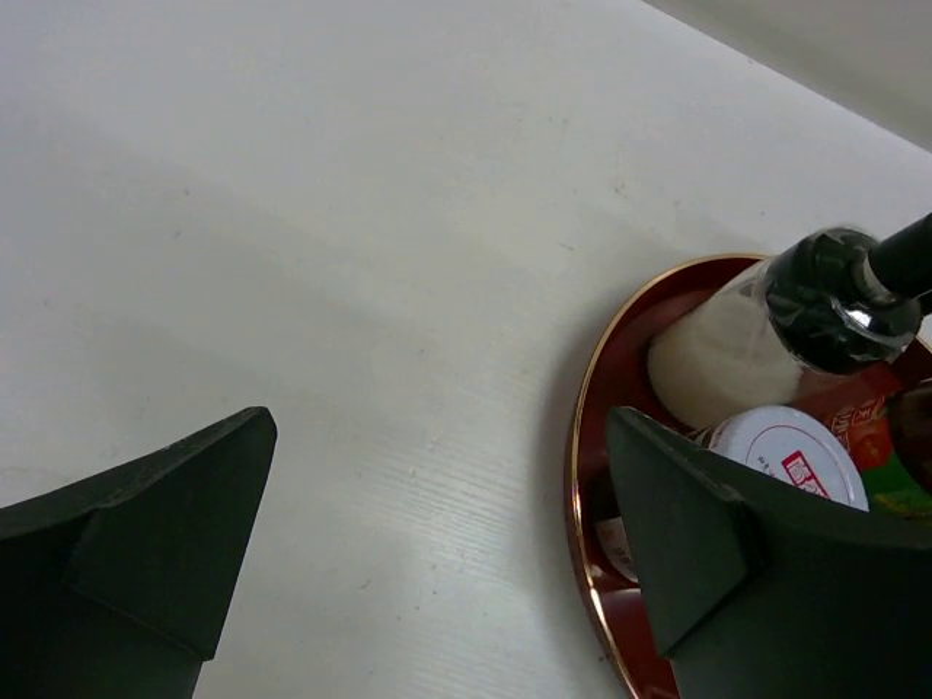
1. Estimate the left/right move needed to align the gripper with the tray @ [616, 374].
right 92 mm
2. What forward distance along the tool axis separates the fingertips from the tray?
106 mm
